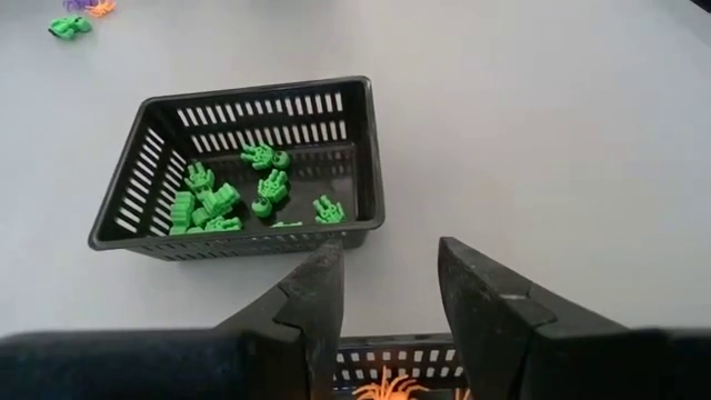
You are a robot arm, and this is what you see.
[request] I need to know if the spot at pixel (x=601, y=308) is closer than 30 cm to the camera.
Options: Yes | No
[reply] Yes
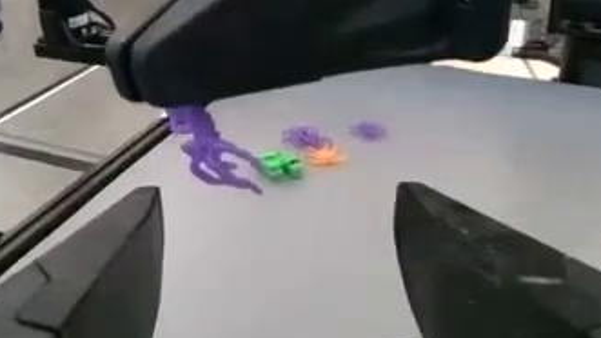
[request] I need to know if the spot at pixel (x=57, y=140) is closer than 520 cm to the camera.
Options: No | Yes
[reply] Yes
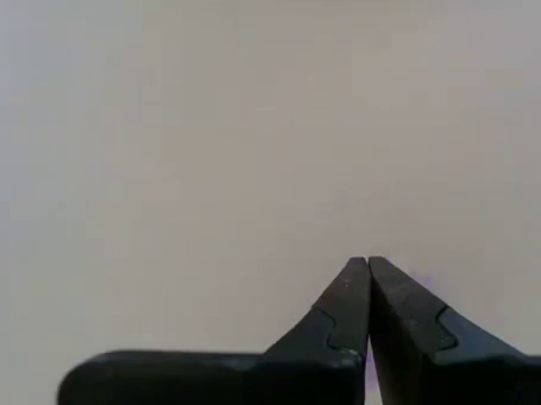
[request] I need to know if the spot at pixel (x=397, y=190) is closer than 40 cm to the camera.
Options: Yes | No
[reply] Yes
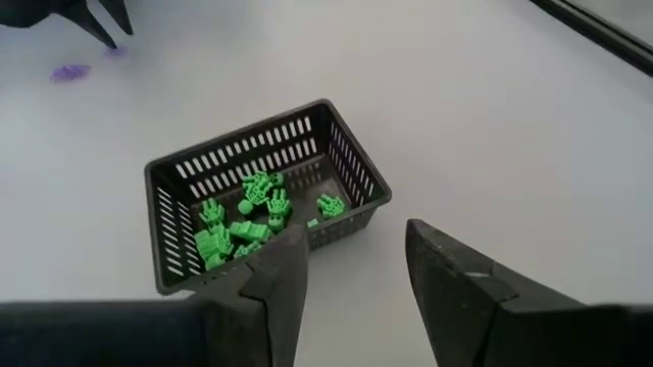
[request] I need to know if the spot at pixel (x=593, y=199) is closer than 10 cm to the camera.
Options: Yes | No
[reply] No
